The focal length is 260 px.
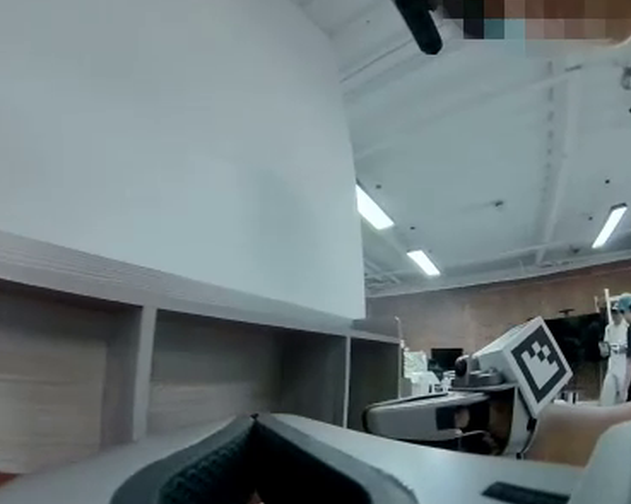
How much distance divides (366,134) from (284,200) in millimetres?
1581

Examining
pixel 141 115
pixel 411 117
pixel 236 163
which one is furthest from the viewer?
pixel 411 117

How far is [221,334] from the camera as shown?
0.349m

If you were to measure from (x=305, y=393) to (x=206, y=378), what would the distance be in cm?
17.0

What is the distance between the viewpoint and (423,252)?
2.838 m

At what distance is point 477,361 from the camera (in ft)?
0.769

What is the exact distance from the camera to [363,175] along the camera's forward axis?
7.285 feet

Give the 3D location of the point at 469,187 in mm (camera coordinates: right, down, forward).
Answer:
(1359, -588, 2241)

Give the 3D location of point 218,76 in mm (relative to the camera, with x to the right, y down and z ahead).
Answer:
(-176, -369, 462)

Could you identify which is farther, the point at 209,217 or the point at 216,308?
the point at 209,217

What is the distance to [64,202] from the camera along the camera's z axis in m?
0.204

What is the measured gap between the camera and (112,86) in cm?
27.7

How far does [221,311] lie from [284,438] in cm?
16.5

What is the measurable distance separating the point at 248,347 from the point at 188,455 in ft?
1.135

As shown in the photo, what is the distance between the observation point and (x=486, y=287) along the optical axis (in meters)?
3.367

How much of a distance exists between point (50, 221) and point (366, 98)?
1810mm

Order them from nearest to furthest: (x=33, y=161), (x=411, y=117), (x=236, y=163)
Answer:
(x=33, y=161), (x=236, y=163), (x=411, y=117)

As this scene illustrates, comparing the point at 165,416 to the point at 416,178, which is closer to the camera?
the point at 165,416

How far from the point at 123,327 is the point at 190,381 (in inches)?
6.04

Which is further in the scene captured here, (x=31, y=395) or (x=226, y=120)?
(x=226, y=120)

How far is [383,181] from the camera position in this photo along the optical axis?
2.290m

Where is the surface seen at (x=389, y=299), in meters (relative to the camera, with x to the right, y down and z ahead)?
(1.130, 0.701, 3.946)

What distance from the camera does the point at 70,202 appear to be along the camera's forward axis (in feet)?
0.692
